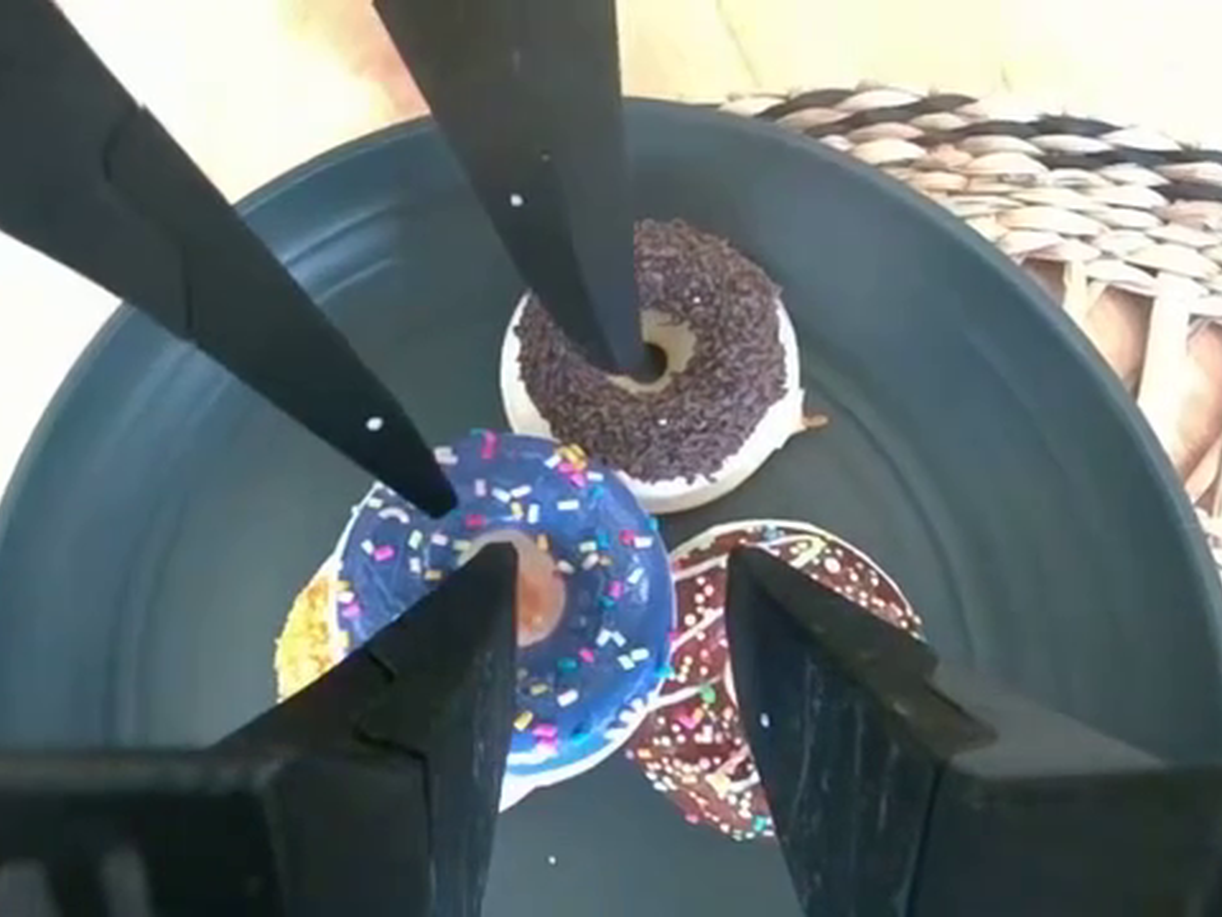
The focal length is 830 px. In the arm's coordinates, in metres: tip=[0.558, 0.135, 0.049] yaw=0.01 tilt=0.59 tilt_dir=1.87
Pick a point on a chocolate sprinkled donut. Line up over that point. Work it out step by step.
Chocolate sprinkled donut: pixel (691, 752)
Going straight down, the gripper lands at: (632, 595)
Error right in the image: about 0.007 m
Error up in the image: about -0.022 m
Image right, in the arm's axes = (cos(yaw), sin(yaw)) = (cos(0.01), sin(0.01)) = (1.000, 0.010)
Image up, in the arm's axes = (-sin(yaw), cos(yaw)) = (-0.010, 1.000)
Move = error right * image right + error up * image up = 0.007 * (1.000, 0.010) + (-0.022) * (-0.010, 1.000) = (0.007, -0.022) m
New position = tip + move = (0.558, 0.135) + (0.007, -0.022) = (0.565, 0.113) m
Length of the move = sqrt(0.007^2 + (-0.022)^2) = 0.023 m
Lined up already (within 0.02 m)? 0.023 >= 0.02, so no
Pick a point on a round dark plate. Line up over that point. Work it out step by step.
Round dark plate: pixel (986, 469)
Going straight down, the gripper lands at: (632, 595)
Error right in the image: about 0.055 m
Error up in the image: about 0.020 m
Image right, in the arm's axes = (cos(yaw), sin(yaw)) = (cos(0.01), sin(0.01)) = (1.000, 0.010)
Image up, in the arm's axes = (-sin(yaw), cos(yaw)) = (-0.010, 1.000)
Move = error right * image right + error up * image up = 0.055 * (1.000, 0.010) + 0.020 * (-0.010, 1.000) = (0.055, 0.021) m
New position = tip + move = (0.558, 0.135) + (0.055, 0.021) = (0.613, 0.156) m
Length of the move = sqrt(0.055^2 + 0.021^2) = 0.059 m
Lined up already (within 0.02 m)? 0.059 >= 0.02, so no
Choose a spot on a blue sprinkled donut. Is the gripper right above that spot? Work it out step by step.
Blue sprinkled donut: pixel (533, 487)
Going straight down, the gripper lands at: (632, 595)
Error right in the image: about -0.014 m
Error up in the image: about 0.015 m
Image right, in the arm's axes = (cos(yaw), sin(yaw)) = (cos(0.01), sin(0.01)) = (1.000, 0.010)
Image up, in the arm's axes = (-sin(yaw), cos(yaw)) = (-0.010, 1.000)
Move = error right * image right + error up * image up = -0.014 * (1.000, 0.010) + 0.015 * (-0.010, 1.000) = (-0.014, 0.015) m
New position = tip + move = (0.558, 0.135) + (-0.014, 0.015) = (0.544, 0.150) m
Length of the move = sqrt((-0.014)^2 + 0.015^2) = 0.021 m
Lined up (within 0.02 m)? 0.021 >= 0.02, so no
